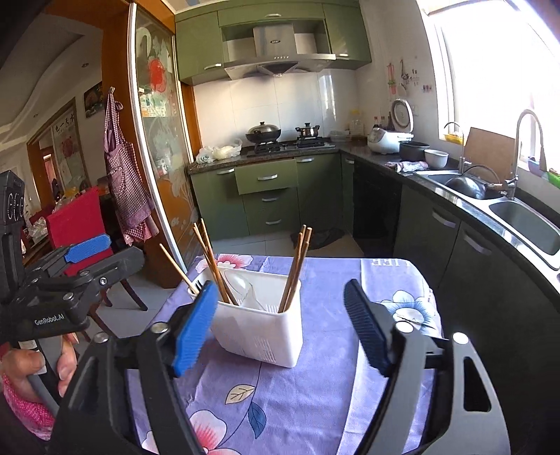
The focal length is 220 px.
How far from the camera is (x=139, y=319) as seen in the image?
1.28 m

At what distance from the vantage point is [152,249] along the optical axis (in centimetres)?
137.1

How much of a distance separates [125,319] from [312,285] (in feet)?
5.23

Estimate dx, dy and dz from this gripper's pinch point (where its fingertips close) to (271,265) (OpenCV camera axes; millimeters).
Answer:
(-19, 51, 421)

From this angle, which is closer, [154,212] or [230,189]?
[154,212]

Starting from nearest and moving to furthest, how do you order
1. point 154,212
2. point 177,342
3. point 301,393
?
point 177,342 < point 301,393 < point 154,212

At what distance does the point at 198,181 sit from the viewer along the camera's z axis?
1707 mm

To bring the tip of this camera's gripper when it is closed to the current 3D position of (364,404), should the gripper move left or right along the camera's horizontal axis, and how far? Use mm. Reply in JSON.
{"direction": "right", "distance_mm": 125}

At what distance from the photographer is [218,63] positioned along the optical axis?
137.7 cm

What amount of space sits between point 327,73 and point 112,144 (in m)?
2.10

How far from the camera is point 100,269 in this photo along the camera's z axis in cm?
10.2

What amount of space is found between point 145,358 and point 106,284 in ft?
0.25

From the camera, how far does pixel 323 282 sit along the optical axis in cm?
47.1

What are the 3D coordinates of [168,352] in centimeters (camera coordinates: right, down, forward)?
(-4.4, 4.9, 6.9)

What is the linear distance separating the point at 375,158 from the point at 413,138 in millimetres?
544

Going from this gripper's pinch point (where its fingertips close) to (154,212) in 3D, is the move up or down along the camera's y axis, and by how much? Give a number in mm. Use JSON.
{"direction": "up", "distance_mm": 156}

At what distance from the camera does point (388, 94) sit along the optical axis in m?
1.46

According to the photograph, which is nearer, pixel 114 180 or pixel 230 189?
pixel 114 180

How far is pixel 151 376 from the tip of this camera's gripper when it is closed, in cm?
9.0

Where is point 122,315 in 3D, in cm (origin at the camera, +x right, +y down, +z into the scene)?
(-124.6, 67.9, 129.8)

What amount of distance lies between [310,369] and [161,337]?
0.30m

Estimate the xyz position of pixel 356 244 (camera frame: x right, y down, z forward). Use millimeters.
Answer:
(692, 115, 1827)

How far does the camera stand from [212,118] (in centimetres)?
194.8

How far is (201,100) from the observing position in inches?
72.68

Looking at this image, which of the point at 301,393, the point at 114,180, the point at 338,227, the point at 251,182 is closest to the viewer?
the point at 301,393

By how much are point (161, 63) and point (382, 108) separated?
1953 millimetres

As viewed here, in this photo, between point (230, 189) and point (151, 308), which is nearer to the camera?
point (151, 308)
